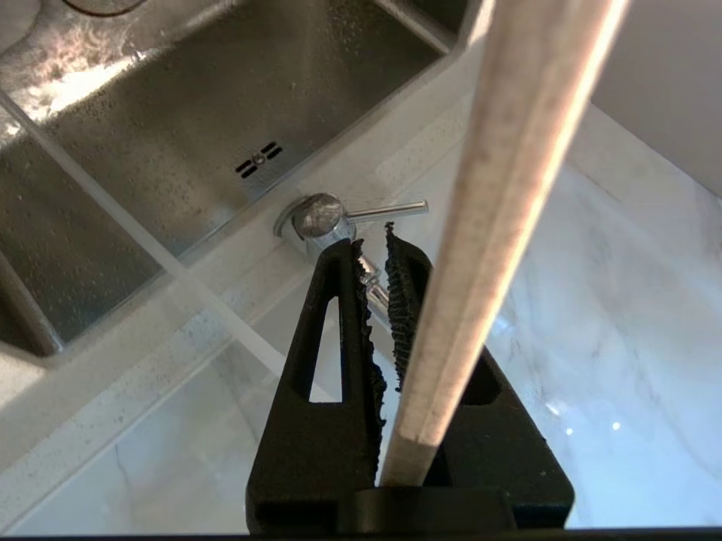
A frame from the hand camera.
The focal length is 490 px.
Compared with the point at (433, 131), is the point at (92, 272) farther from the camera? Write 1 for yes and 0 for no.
0
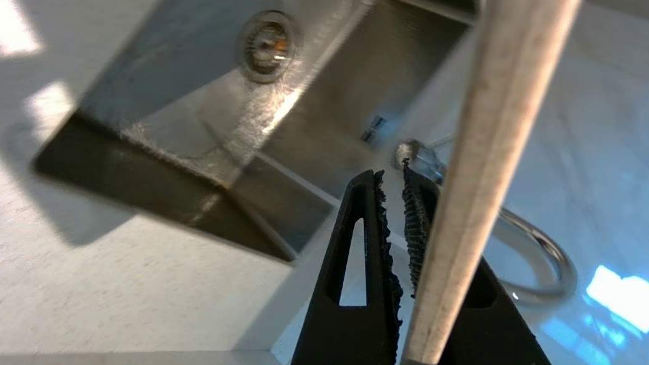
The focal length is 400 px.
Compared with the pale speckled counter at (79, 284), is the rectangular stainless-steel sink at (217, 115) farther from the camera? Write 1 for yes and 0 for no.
1
